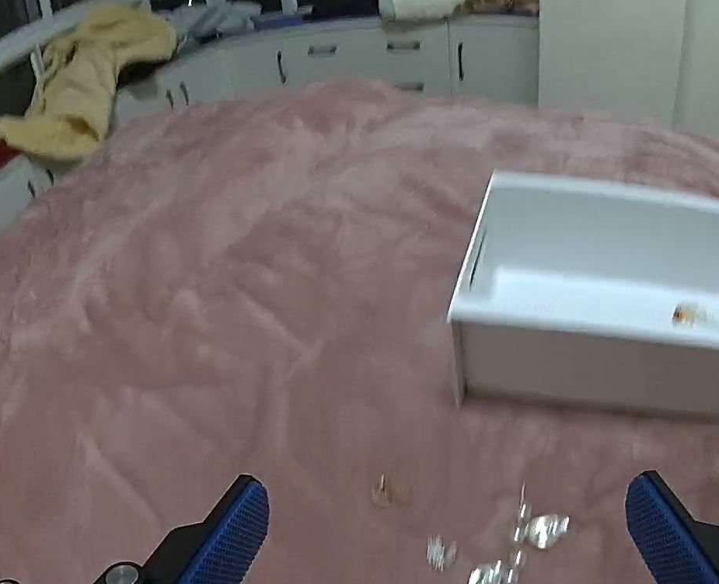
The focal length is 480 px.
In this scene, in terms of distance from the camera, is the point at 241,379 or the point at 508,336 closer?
the point at 508,336

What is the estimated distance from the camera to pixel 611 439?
0.972 ft

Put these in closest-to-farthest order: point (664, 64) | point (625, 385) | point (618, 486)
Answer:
point (618, 486)
point (625, 385)
point (664, 64)

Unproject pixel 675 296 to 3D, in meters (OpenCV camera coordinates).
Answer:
(0.300, -0.003, 0.387)

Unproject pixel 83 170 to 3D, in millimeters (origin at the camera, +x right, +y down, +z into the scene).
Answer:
(-671, -304, 985)

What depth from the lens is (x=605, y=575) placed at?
0.225 m

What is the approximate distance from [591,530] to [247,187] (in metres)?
0.544

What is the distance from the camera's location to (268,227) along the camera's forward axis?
1.797 ft

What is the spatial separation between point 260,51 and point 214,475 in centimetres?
200.7

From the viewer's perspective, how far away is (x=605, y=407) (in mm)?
317

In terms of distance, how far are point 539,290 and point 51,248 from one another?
0.781m

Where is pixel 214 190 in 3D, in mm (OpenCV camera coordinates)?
(-189, -133, 591)

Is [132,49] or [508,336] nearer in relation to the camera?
[508,336]

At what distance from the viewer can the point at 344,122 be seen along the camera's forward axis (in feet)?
2.456

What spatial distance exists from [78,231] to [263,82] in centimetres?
150.5

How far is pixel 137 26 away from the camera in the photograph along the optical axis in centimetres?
172.0

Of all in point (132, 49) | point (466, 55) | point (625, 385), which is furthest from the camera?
point (132, 49)

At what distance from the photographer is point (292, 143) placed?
26.83 inches

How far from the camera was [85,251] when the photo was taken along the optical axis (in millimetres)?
667

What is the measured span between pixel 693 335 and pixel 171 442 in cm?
38.5

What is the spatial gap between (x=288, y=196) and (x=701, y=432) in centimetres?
52.1

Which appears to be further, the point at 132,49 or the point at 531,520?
the point at 132,49

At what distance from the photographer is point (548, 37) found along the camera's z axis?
1.076 meters
